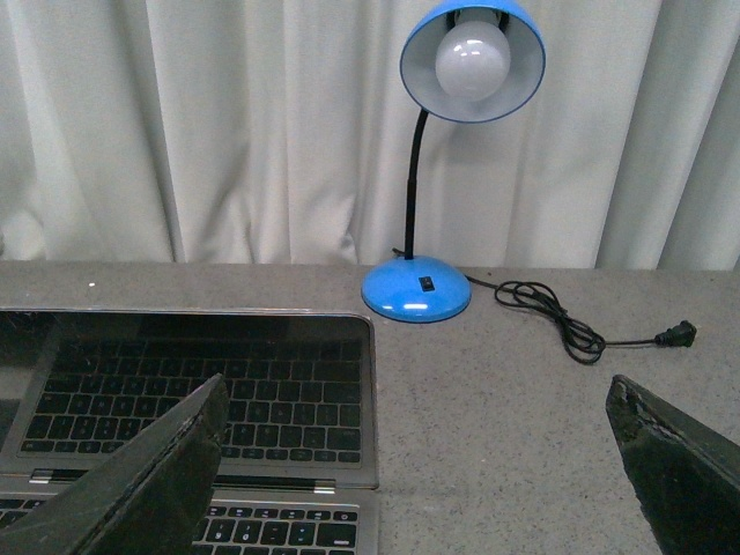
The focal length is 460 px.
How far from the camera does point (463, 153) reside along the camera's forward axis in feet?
1.917

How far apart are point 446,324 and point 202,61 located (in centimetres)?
42.7

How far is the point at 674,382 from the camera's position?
0.459 m

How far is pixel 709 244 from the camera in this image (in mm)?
649

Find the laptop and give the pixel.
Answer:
[303,399]

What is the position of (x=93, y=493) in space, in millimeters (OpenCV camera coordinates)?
(-39, 30, 64)

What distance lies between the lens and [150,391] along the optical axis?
0.272m

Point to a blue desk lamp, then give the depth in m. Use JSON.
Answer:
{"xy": [472, 63], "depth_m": 0.362}

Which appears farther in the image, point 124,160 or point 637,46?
point 124,160

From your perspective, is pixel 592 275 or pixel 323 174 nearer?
pixel 323 174

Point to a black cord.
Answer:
[565, 325]

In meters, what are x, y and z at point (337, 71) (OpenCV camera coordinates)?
(-0.040, -0.250, 0.540)

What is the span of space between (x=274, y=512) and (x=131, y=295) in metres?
0.397

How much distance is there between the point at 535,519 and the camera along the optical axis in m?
0.337

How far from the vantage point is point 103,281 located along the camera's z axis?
64.1cm

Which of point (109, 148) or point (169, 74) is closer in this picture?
point (169, 74)

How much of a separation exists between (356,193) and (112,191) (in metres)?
0.332

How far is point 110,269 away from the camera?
0.672 meters

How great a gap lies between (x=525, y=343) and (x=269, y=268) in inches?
14.34

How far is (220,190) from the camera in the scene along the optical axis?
633 mm
